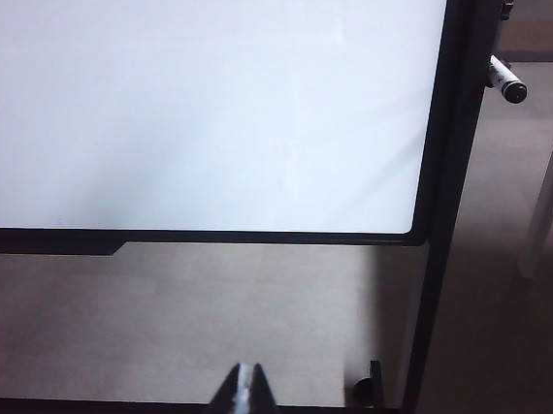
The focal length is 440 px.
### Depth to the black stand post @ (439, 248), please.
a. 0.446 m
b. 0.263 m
a.

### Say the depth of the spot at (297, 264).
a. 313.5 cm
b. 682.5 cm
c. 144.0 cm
c.

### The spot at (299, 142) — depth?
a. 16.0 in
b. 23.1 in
a.

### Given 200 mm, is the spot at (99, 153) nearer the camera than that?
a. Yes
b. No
b.

